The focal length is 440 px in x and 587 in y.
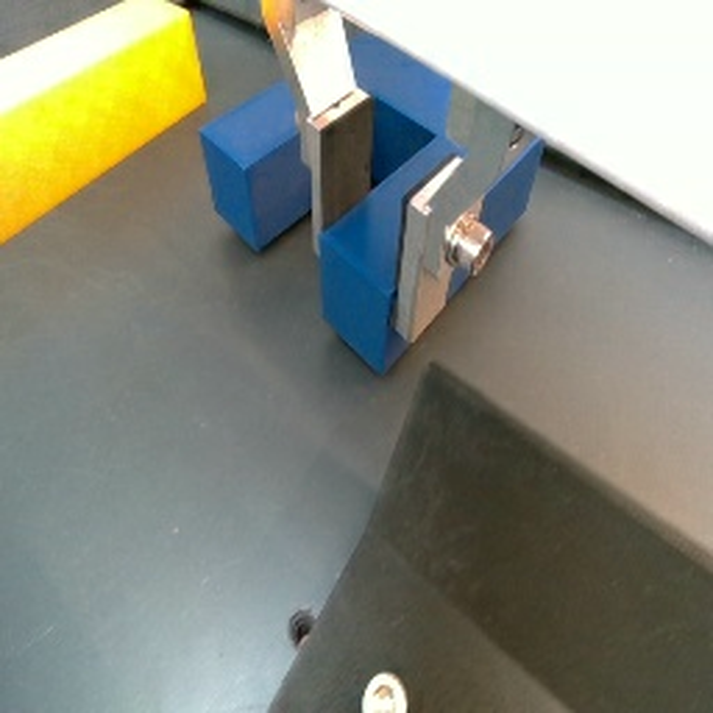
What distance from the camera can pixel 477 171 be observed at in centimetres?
10.2

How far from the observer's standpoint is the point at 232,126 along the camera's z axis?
0.184 meters

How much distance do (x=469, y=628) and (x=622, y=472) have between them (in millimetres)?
70

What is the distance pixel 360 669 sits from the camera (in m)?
0.108

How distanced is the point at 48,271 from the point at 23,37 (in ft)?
0.459

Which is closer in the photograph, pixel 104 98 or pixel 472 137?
pixel 472 137

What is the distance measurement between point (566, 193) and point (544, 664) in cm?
17.0

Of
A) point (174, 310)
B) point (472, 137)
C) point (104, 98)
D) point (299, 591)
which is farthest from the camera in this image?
point (104, 98)

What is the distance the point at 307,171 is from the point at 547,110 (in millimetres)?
142

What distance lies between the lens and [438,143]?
179 millimetres

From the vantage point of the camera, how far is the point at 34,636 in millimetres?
117

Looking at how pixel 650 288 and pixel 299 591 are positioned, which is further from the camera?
pixel 650 288

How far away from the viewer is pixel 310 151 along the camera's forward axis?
0.145 meters

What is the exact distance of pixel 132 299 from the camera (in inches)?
7.00

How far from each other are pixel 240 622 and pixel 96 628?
0.130ft

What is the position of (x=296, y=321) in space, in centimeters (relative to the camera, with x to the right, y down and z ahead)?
(-2.0, -1.1, 17.2)

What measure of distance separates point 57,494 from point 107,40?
0.549 ft

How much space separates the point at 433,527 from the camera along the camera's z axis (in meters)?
0.116

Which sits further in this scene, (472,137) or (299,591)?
(299,591)

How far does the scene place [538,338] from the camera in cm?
16.9

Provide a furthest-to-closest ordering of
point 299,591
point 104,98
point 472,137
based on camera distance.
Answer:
point 104,98 → point 299,591 → point 472,137

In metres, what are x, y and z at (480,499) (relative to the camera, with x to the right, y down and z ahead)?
(0.033, 0.027, 0.110)

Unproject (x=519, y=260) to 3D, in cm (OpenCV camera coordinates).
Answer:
(7.5, -3.3, 19.0)
